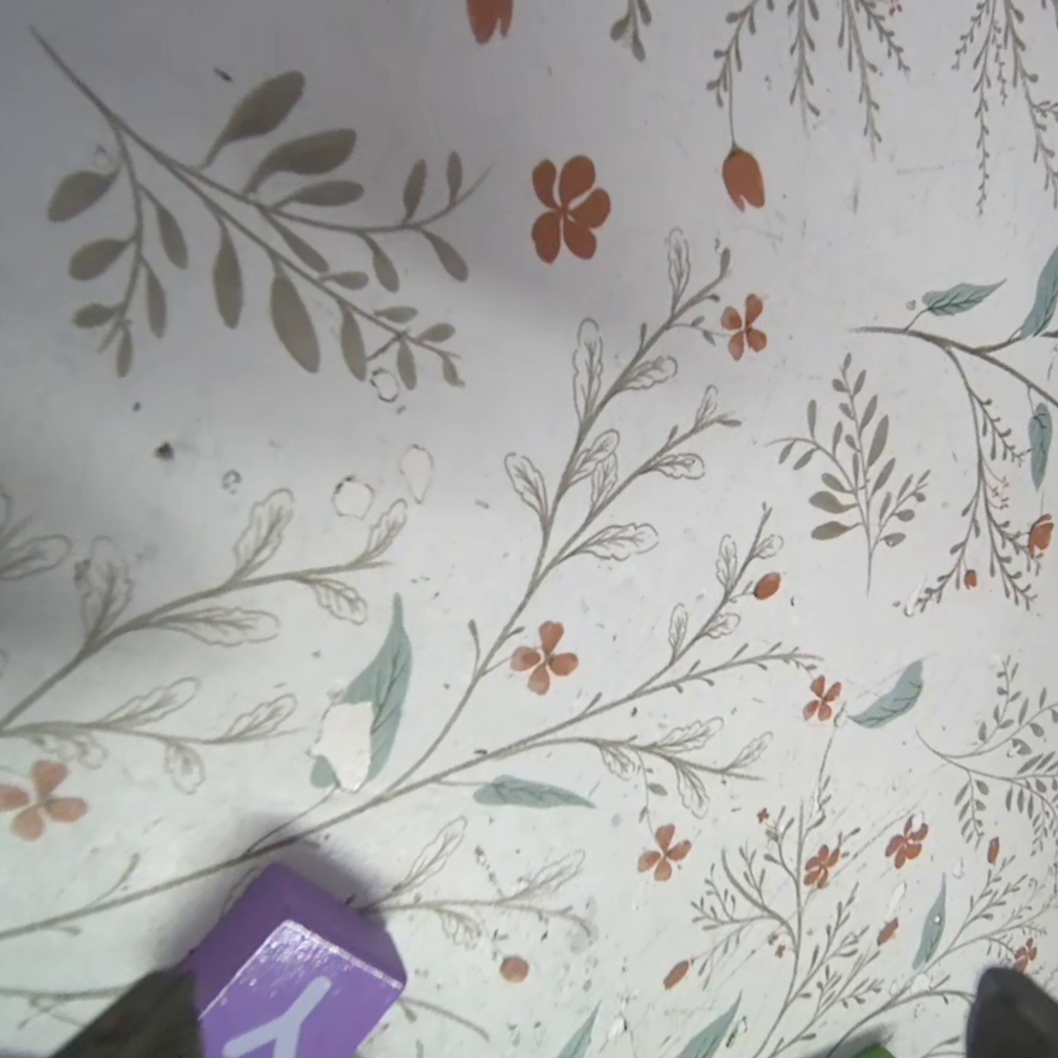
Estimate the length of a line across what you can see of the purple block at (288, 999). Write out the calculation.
True span: about 3.3 cm
Edge pixels: (207, 936), (355, 1051)
Span in pixels = sqrt((355 - 207)^2 + (1051 - 936)^2) = 187 px
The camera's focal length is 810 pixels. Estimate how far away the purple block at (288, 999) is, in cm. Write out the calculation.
Distance from the camera = focal length * true span / span in pixels = 810 * 3.3 / 187 = 14.3 cm
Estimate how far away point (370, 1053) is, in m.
0.167
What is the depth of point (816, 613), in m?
0.198
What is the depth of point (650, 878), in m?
0.194
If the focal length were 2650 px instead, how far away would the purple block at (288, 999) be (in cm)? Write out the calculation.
Distance from the camera = focal length * true span / span in pixels = 2650 * 3.3 / 187 = 46.8 cm
